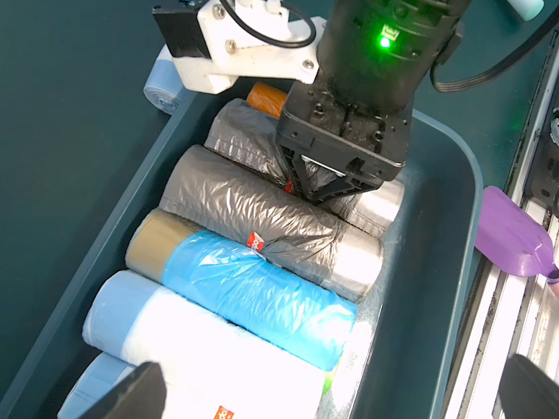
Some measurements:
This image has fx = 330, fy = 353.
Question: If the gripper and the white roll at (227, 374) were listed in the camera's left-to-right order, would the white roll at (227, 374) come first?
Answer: yes

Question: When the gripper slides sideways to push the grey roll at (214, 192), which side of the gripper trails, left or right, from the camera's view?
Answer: right

